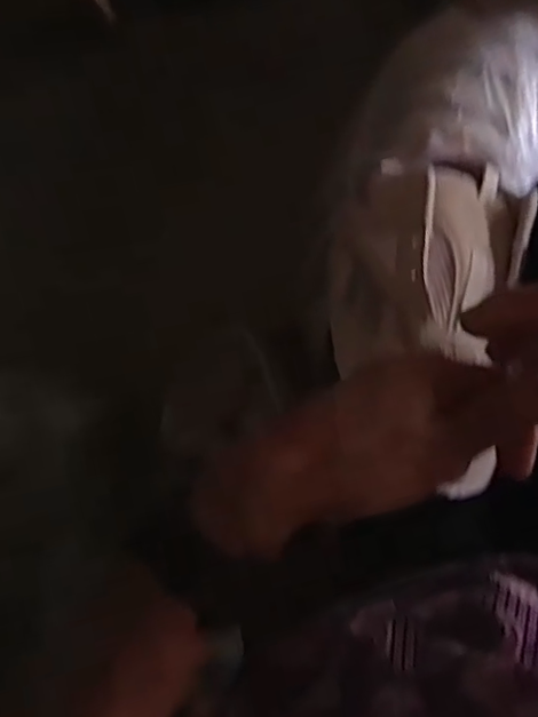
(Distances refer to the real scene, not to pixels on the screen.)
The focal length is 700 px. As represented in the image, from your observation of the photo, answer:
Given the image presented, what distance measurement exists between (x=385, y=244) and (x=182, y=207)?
0.68m

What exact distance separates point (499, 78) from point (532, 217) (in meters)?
0.23

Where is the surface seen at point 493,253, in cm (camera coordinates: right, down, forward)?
(14.3, -6.7, 42.9)

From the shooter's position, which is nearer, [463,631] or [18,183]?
[463,631]

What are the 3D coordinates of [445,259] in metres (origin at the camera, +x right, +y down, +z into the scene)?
(0.109, -0.061, 0.417)

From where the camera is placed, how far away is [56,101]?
0.97 meters

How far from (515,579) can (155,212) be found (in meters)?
0.82

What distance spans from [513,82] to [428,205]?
0.856 ft

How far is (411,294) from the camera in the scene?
1.361ft

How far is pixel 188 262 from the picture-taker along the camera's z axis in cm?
106.9

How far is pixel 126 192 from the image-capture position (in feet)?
3.35

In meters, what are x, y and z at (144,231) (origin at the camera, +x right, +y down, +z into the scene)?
(-0.172, -0.182, 1.039)

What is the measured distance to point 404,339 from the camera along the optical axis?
0.42 m

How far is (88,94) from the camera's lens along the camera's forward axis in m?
0.97

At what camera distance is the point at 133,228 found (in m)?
1.03

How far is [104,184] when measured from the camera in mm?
1006

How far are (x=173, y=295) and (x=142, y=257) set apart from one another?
0.07m

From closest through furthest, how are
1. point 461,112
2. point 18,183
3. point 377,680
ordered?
point 377,680 → point 461,112 → point 18,183

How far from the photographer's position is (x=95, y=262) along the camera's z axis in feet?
3.33

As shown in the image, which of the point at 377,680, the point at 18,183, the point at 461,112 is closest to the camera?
the point at 377,680

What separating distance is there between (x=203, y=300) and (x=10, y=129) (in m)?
0.33

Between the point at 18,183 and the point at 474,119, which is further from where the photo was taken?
the point at 18,183

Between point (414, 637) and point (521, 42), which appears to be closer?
point (414, 637)
